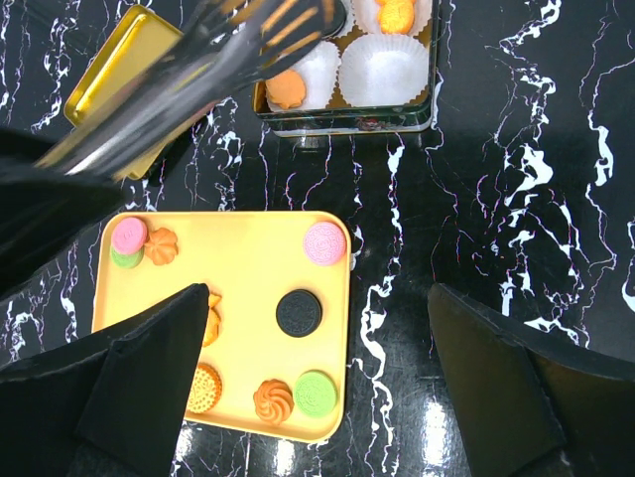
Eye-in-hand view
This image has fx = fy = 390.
depth order the spot at 443,32 vs the spot at 465,425 - farther ... spot at 443,32
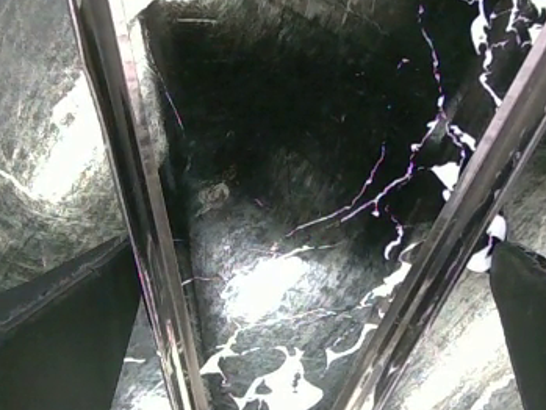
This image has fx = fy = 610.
depth order the spot at 409,401 vs the spot at 232,66 - farther ... spot at 409,401
